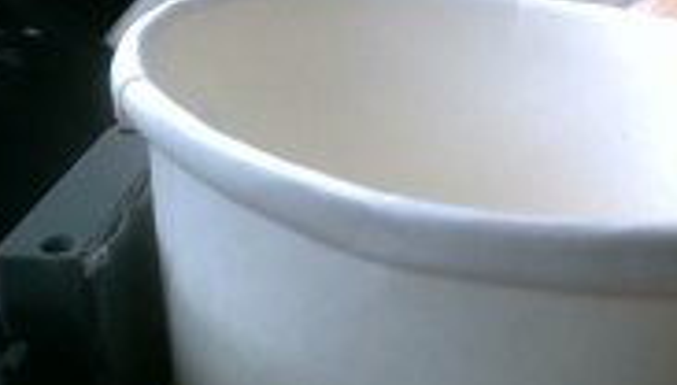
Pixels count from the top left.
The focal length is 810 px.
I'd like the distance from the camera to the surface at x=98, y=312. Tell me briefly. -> Depth: 69 millimeters.
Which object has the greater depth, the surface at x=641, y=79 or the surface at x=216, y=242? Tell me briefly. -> It would be the surface at x=641, y=79.
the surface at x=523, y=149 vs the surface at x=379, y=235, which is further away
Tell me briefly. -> The farther one is the surface at x=523, y=149.
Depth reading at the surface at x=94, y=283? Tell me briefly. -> The camera is 68 millimeters from the surface at x=94, y=283.
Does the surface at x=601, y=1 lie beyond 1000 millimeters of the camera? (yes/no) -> yes
